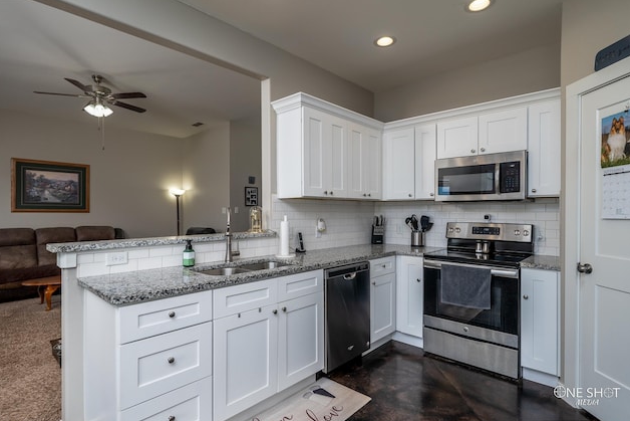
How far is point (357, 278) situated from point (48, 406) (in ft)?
7.65

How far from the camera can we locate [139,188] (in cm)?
673

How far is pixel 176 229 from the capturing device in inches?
284

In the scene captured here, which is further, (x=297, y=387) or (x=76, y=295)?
(x=297, y=387)

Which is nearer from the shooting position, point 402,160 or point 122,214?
point 402,160

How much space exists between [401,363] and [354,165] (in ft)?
6.09

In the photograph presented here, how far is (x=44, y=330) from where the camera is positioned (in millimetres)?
3629

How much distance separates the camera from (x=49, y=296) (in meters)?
4.32

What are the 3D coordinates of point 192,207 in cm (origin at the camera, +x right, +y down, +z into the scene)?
(-263, -6, 702)

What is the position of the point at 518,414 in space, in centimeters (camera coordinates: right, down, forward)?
(129, 129, 209)

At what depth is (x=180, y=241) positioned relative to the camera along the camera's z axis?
228 centimetres

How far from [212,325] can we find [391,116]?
10.7ft

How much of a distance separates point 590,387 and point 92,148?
24.7 ft

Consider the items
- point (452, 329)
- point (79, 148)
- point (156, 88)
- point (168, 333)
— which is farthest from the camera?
point (79, 148)

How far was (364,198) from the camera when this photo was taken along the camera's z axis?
11.2 feet

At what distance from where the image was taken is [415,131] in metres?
3.45

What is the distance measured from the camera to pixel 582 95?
214 cm

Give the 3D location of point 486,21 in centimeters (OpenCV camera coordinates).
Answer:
(137, -151, 263)

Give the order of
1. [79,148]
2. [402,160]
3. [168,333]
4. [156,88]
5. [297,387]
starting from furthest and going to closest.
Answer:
[79,148] → [156,88] → [402,160] → [297,387] → [168,333]

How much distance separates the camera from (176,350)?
165cm

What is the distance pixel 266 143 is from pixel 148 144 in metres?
4.95

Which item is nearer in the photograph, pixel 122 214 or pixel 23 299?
pixel 23 299

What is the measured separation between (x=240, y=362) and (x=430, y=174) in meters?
2.50
